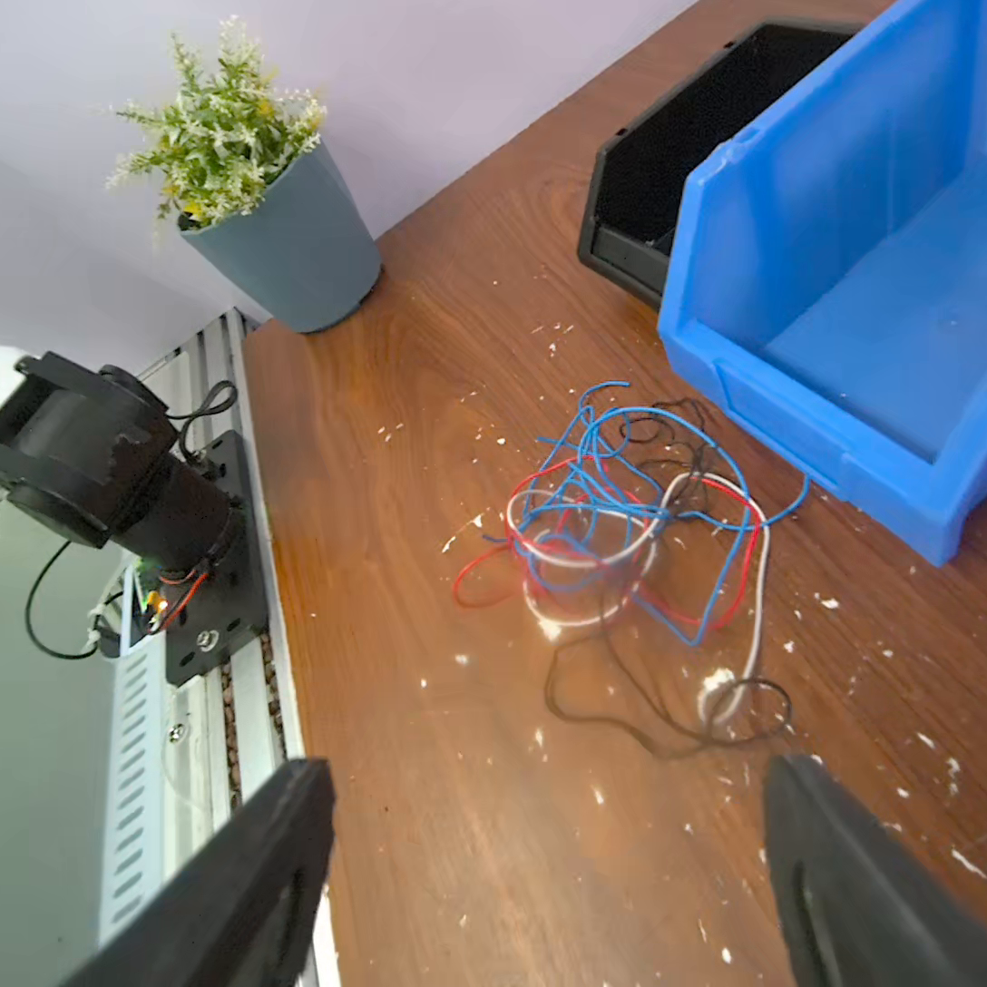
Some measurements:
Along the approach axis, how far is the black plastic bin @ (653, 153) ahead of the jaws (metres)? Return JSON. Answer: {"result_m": 0.382}
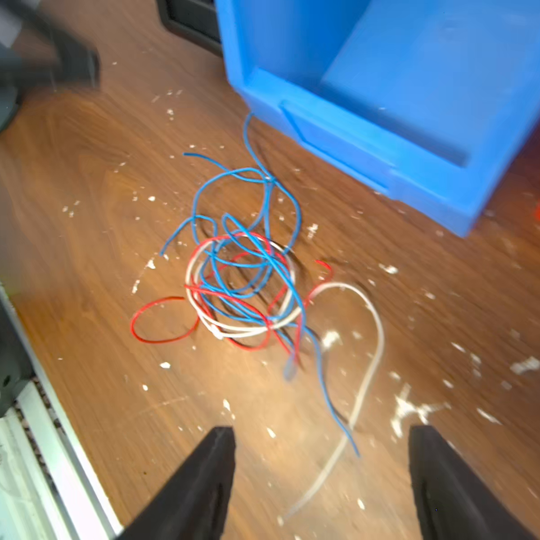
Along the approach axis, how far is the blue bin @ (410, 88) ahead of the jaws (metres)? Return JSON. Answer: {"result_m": 0.175}
